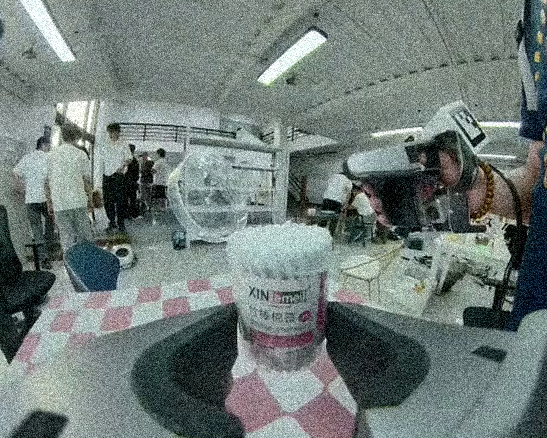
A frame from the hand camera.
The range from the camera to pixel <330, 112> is 3.46 m.
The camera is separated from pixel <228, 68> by 2.33 m.
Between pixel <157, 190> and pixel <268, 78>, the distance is 3.73 m.
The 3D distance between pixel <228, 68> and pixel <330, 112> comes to 2.26 m.
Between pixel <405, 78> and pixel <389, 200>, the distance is 3.36 m.
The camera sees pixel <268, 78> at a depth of 2.10 m.
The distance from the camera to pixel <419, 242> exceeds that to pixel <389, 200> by 2.78 m.
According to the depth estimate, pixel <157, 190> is 4.13 m from the camera.
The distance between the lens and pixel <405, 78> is 1.95 m.
